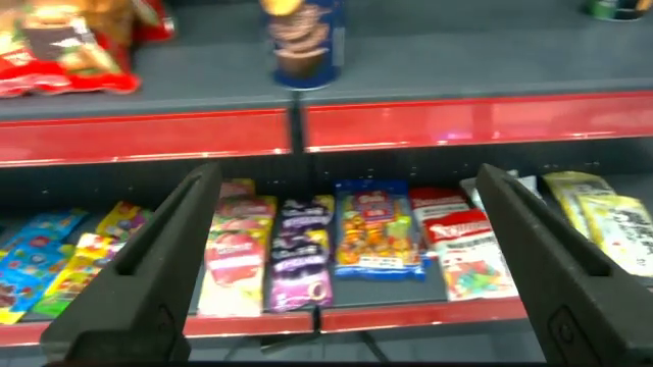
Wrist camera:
The picture puts the red shelf lip located at 460,121 at a depth of 29.4 cm.
The picture puts the point at 360,219 at a depth of 67.9 cm.
The picture puts the point at 513,67 at a depth of 33.0 cm.
The picture puts the point at 204,53 at a depth of 37.7 cm.
